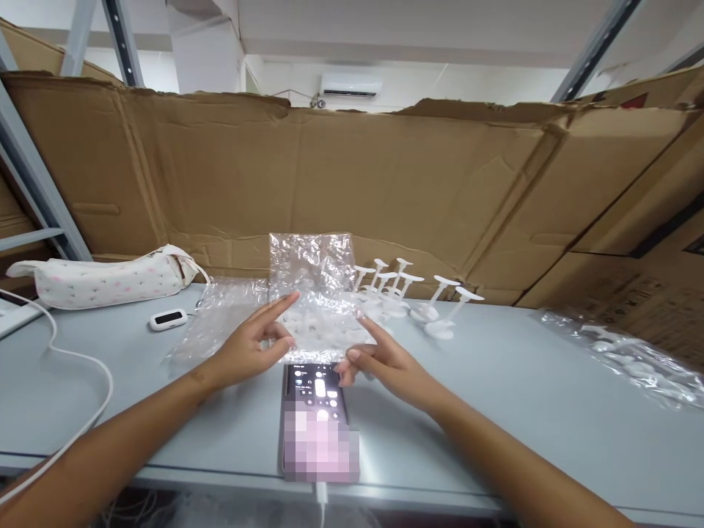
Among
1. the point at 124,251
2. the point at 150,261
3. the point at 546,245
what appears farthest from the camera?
the point at 546,245

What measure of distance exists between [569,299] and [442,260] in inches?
12.95

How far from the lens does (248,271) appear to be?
20.06 inches

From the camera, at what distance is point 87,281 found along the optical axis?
0.290 m

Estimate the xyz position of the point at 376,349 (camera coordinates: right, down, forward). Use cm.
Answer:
(2.7, 14.1, 30.9)

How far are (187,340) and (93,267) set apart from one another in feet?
0.785

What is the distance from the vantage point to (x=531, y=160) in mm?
502

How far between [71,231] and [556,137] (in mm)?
908

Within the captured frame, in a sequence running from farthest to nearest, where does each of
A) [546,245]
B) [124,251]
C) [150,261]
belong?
[546,245], [124,251], [150,261]

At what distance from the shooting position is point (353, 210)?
1.646 ft

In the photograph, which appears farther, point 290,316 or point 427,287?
point 427,287

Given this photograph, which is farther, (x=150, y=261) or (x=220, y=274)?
(x=220, y=274)

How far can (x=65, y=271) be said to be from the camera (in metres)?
0.272

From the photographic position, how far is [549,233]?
589 mm

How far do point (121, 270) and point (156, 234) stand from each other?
155mm

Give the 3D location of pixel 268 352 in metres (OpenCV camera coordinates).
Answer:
(-0.088, 0.126, 0.234)

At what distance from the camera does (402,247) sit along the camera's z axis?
0.571 metres

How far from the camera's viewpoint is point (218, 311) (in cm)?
39.2

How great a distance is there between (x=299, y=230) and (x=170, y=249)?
0.275 metres

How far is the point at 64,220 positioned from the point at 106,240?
88 millimetres

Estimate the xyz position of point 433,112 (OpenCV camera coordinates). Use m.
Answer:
(0.120, -0.317, 0.421)

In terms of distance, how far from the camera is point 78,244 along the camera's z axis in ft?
1.182

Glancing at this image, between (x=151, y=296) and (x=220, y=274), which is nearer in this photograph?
(x=151, y=296)
